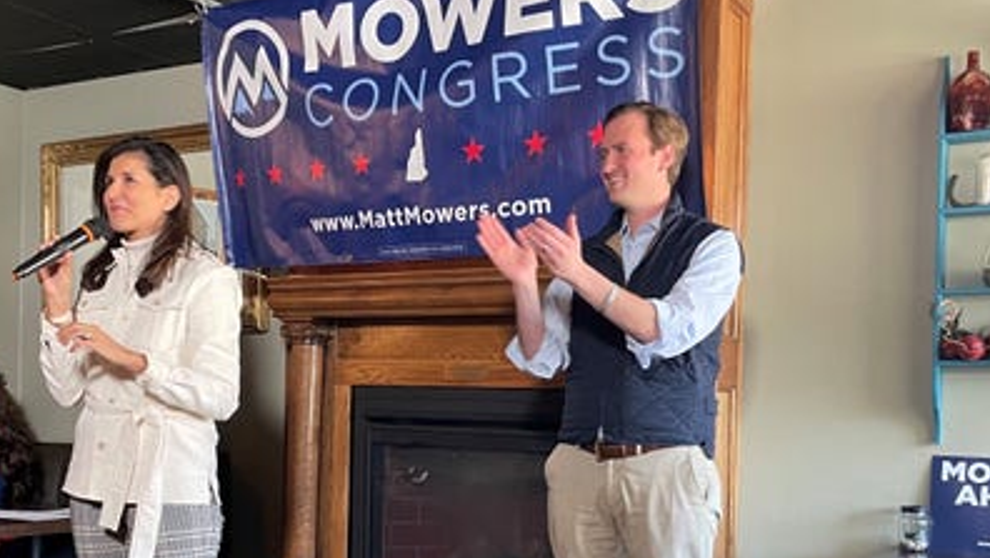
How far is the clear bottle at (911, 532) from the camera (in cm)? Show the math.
Opposite edges: (913, 504), (913, 553)
Actual size ≈ 11.7 cm
Apparent size = 553 - 504 = 49 px
Focal length ≈ 1220 px
Distance = focal length · actual size / apparent size = 1220 · 11.7 / 49 = 291.3 cm
